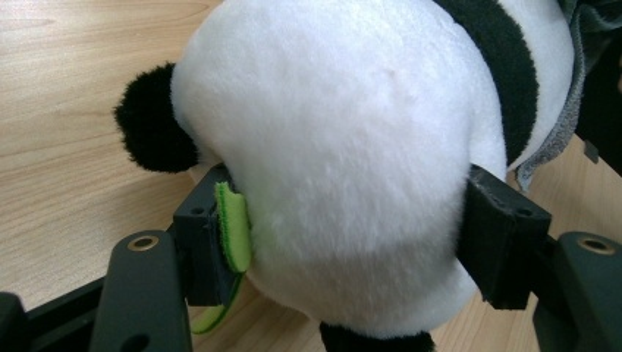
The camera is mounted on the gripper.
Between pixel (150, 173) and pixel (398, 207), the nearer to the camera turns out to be pixel (398, 207).
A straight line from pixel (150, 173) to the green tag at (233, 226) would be 0.089 meters long.
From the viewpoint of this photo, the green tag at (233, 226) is 0.076 meters away.
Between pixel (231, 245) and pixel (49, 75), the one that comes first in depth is pixel (231, 245).
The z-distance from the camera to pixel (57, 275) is 0.111 meters.
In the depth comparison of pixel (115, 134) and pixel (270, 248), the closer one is pixel (270, 248).
